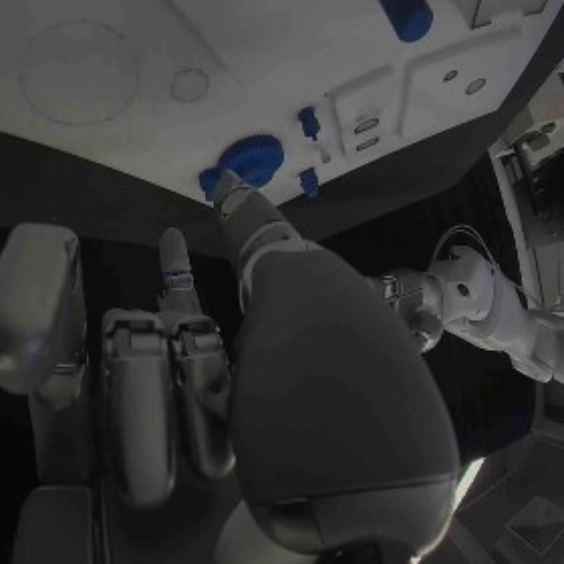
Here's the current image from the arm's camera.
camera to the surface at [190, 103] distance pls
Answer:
Approximately 15 cm.
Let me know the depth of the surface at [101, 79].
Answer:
The camera is 10 cm from the surface at [101, 79].
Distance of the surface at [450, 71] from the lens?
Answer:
Looks like 18 cm.
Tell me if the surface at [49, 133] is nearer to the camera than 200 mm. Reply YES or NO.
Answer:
YES
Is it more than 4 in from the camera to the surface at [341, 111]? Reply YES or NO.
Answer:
YES
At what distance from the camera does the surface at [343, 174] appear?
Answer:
Looks like 35 cm.
